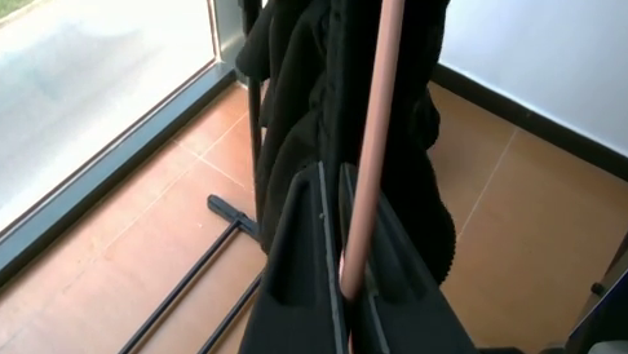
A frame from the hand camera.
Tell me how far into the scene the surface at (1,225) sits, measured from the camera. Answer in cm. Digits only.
112.8
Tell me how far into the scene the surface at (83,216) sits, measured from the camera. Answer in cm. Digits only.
123.3
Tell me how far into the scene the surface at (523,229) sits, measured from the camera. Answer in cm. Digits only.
133.8
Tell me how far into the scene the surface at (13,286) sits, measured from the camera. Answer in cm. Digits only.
110.5
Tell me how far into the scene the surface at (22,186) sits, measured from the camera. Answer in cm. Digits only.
113.5
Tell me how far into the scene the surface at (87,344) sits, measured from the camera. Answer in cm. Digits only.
103.9
